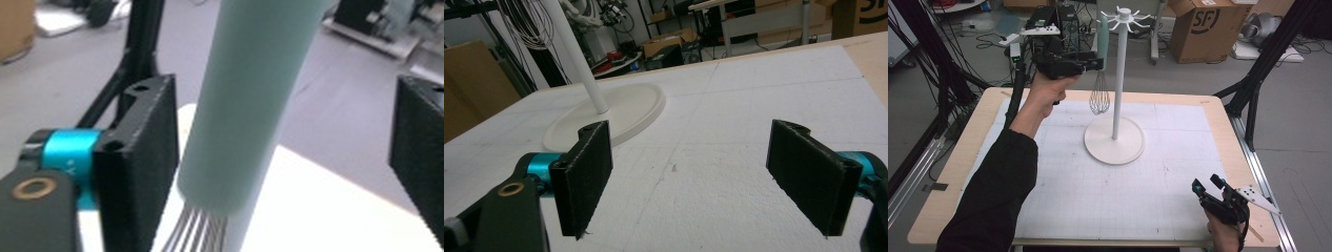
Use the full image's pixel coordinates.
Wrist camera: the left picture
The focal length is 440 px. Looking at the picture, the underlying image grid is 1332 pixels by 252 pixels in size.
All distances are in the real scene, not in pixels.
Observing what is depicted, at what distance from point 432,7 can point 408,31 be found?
0.371m

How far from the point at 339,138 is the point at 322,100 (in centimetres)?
33.4

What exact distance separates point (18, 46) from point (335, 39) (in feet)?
6.956

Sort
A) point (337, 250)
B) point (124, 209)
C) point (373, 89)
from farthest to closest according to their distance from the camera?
point (373, 89), point (337, 250), point (124, 209)

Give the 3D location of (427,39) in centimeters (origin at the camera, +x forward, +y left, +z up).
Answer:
(348.7, -171.4, 72.6)

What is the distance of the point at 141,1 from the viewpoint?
4.303 ft

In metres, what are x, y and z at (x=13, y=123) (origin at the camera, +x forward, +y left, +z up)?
(1.569, 0.734, 0.014)

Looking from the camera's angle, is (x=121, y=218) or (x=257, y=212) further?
(x=257, y=212)

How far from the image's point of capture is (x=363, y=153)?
1.933 metres

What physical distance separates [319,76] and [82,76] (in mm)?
1310

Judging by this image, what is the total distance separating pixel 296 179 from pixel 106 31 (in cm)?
196.3

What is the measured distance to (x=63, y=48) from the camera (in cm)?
207.9

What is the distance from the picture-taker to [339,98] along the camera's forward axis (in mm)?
2320

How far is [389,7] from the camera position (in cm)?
305.9

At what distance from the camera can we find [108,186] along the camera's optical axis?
79 mm

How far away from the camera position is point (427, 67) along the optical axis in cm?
307.9

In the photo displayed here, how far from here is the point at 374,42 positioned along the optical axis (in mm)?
3099

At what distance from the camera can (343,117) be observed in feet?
7.127

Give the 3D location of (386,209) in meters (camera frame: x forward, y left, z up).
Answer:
(0.627, -0.239, -0.119)

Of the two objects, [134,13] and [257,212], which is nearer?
[257,212]

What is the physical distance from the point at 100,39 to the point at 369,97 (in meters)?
1.508

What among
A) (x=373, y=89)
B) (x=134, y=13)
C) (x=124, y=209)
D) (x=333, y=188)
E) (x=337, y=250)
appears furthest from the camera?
(x=373, y=89)
